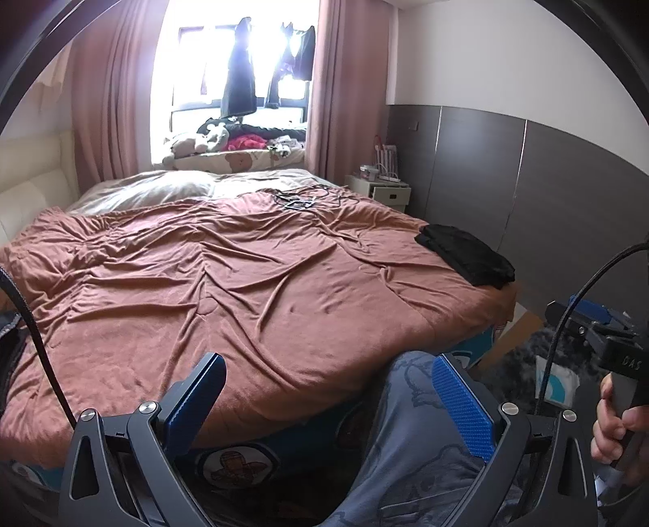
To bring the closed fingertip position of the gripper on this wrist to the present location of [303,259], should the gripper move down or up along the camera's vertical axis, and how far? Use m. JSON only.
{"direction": "up", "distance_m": 0.089}

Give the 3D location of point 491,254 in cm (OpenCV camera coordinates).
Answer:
(51.9, -8.2, 66.0)

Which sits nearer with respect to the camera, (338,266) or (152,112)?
(338,266)

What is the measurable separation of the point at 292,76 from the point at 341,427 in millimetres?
2321

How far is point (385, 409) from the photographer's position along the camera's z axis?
0.32 metres

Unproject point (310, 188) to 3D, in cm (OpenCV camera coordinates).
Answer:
(-7.8, -46.8, 120.2)

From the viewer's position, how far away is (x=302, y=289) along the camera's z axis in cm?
51.3

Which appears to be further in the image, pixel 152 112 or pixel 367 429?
pixel 152 112

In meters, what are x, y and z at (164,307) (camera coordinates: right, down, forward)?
(-0.315, 0.052, 0.414)

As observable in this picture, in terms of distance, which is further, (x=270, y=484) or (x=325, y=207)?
(x=325, y=207)

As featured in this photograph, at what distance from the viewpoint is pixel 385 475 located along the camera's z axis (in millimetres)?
219

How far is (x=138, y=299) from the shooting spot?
0.44 metres

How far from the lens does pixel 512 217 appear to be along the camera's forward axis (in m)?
1.20

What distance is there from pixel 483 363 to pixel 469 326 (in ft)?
1.89

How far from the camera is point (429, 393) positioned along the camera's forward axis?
0.30 meters

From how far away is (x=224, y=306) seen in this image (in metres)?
0.44

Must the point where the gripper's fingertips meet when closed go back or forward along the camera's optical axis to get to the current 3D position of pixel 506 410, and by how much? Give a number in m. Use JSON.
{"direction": "back", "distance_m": 0.066}

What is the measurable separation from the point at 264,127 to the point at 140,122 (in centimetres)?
102.6

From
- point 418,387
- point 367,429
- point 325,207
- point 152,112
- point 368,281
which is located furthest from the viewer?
point 152,112

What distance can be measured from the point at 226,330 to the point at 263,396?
0.14 m

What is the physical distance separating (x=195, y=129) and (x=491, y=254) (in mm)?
2568

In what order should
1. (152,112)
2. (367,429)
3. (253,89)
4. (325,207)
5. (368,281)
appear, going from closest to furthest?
1. (367,429)
2. (368,281)
3. (325,207)
4. (152,112)
5. (253,89)

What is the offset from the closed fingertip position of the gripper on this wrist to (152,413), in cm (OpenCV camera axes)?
(-6.4, 1.4, -6.5)

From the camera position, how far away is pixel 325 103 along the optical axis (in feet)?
5.02

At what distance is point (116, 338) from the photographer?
333 millimetres

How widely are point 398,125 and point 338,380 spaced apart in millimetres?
2150

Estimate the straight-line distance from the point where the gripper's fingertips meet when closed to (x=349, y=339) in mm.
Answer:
276
